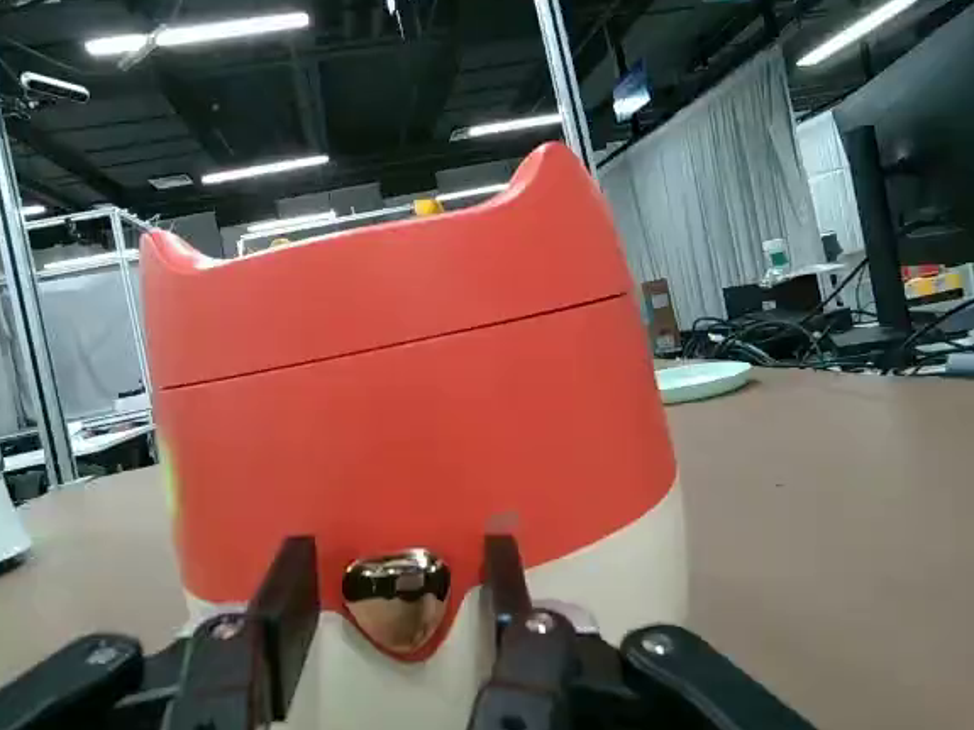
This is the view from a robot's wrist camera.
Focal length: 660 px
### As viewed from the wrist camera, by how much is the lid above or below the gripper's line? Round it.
0.07m up

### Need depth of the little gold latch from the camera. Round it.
0.15m

